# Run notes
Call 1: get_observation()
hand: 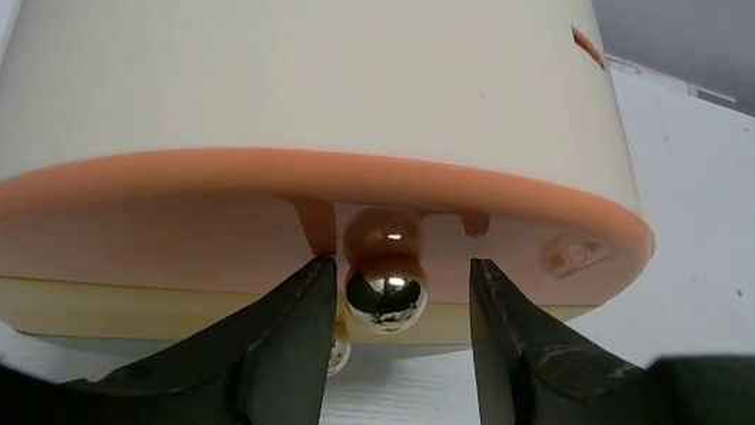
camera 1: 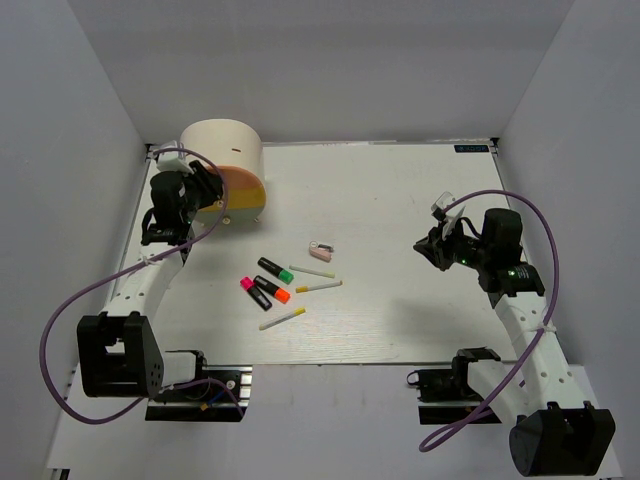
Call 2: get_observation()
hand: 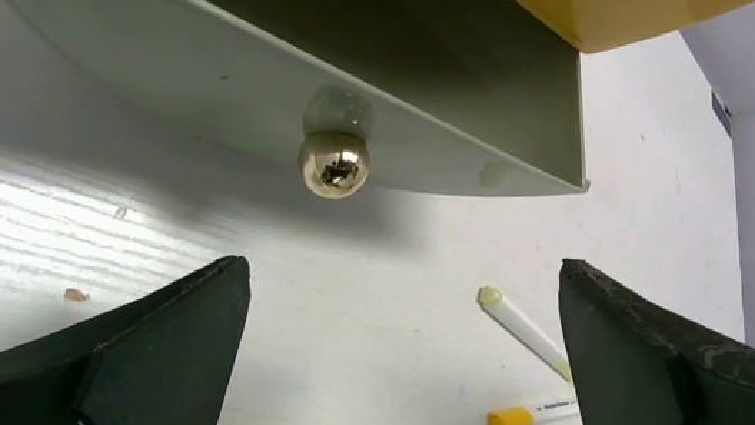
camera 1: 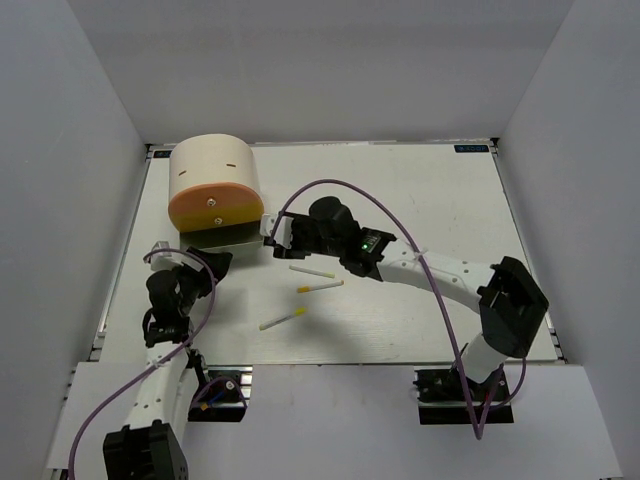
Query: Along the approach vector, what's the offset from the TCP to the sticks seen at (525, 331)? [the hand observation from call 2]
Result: Around 8.6 centimetres forward.
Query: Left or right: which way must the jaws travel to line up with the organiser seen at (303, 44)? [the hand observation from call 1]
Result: Confirmed: left.
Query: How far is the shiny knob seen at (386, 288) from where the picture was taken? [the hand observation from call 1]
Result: It's roughly 13.7 centimetres from the lens.
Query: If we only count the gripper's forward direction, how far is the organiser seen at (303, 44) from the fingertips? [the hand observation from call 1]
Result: Roughly 2.0 centimetres ahead of the tips.
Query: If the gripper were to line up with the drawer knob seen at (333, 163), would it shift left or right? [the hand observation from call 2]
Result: Confirmed: left.
